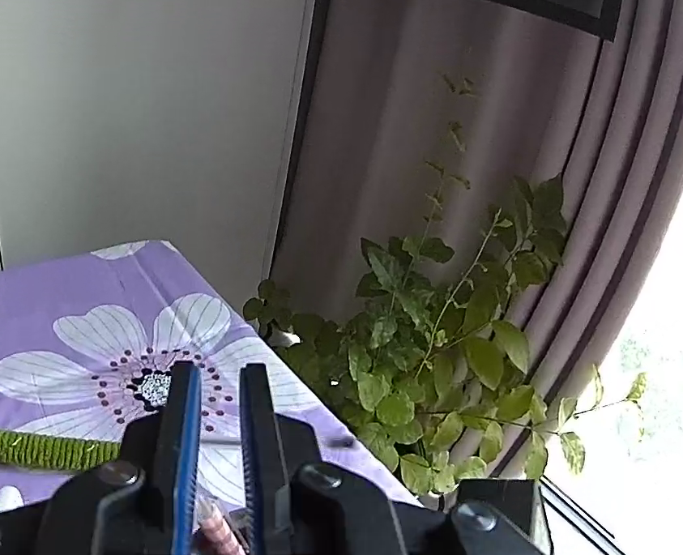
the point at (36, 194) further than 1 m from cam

no

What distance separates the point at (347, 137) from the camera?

approximately 0.868 m

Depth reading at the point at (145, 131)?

approximately 0.669 m

